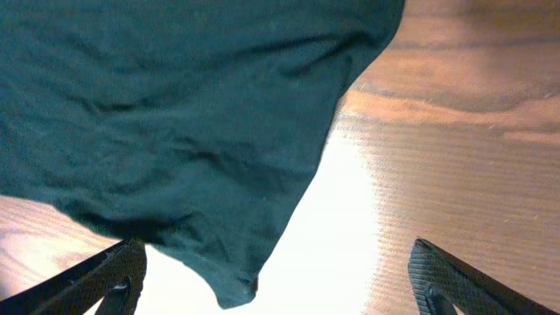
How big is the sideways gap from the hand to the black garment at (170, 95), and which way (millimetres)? Approximately 86 millimetres to the left.
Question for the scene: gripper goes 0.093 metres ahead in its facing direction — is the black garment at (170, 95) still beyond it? yes
